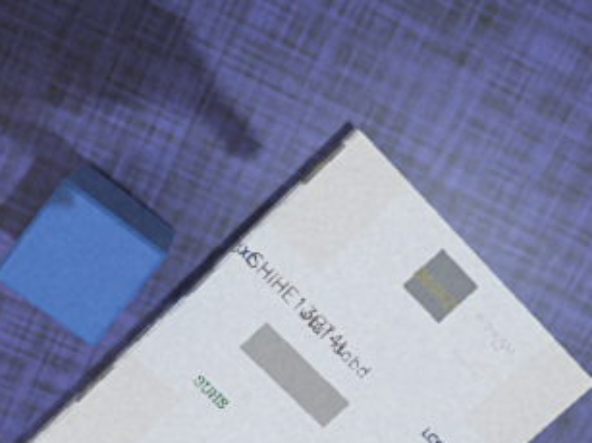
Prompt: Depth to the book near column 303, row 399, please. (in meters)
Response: Approx. 0.27 meters

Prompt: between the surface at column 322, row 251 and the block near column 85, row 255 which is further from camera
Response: The surface at column 322, row 251

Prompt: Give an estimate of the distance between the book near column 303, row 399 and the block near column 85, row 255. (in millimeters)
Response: Approx. 99 millimeters

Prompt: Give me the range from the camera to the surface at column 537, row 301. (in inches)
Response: Approx. 11 inches

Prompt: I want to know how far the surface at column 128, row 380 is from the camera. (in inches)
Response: Approx. 11 inches

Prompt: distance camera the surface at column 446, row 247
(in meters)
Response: Approx. 0.27 meters

